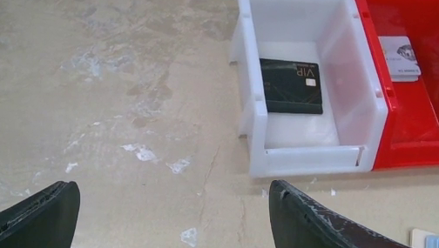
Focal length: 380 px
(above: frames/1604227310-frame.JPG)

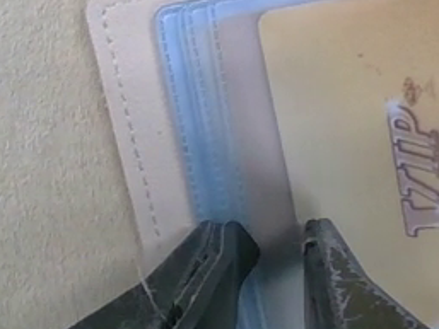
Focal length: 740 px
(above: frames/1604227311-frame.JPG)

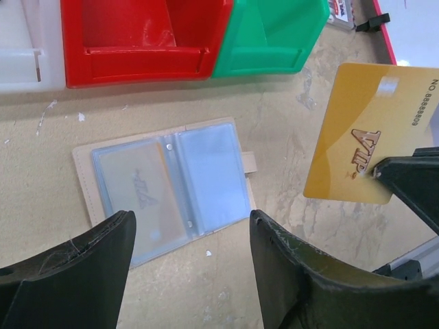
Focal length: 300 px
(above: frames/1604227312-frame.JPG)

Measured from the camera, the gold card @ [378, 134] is 163 mm away.
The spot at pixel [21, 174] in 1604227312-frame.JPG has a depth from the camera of 199 mm.
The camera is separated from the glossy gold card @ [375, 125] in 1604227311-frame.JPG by 147 mm.
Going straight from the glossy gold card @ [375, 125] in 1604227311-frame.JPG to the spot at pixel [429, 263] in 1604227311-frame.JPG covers 32 mm.
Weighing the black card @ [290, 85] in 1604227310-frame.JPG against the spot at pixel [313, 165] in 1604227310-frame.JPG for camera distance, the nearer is the spot at pixel [313, 165] in 1604227310-frame.JPG.
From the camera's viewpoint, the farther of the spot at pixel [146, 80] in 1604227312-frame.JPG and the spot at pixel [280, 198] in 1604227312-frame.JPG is the spot at pixel [280, 198] in 1604227312-frame.JPG.
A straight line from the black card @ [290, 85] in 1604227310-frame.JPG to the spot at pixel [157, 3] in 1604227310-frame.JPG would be 188 mm long.
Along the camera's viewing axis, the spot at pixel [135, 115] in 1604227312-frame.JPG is 251 mm out.
